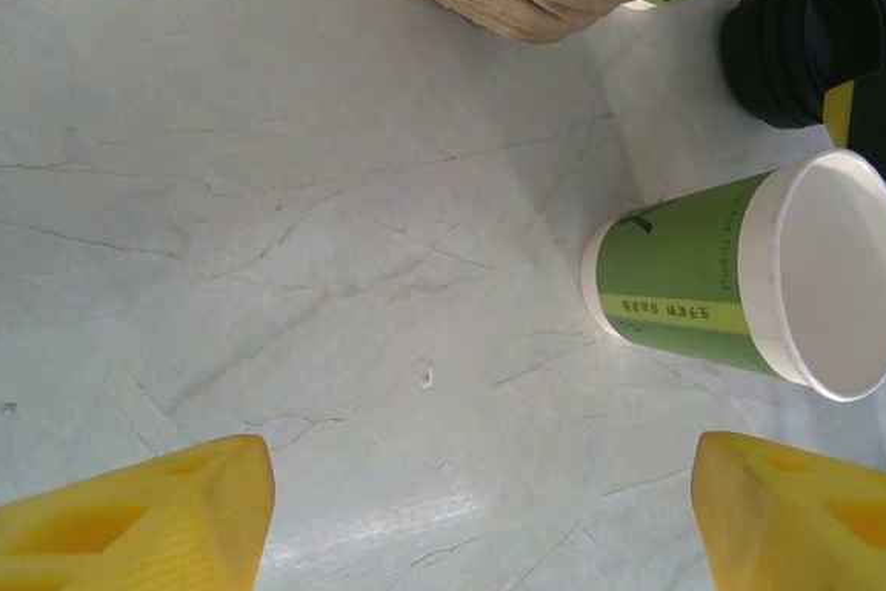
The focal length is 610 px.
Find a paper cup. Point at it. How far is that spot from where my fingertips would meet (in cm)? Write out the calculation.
Where the fingertips would meet: pixel (481, 466), depth ≈ 9.3 cm
Paper cup: pixel (777, 273), depth ≈ 19.0 cm
Forward = object depth - fingertip depth = 19.0 - 9.3 = 9.7 cm
Right of the fingertips ≈ 9.5 cm
Down from the fingertips ≈ -2.4 cm
Straight-line distance = √(forward² + right² + down²) = √(9.7² + 9.5² + (-2.4)²) = 13.8 cm
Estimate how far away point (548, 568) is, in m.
0.268
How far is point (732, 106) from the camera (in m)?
0.360
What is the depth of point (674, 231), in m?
0.239
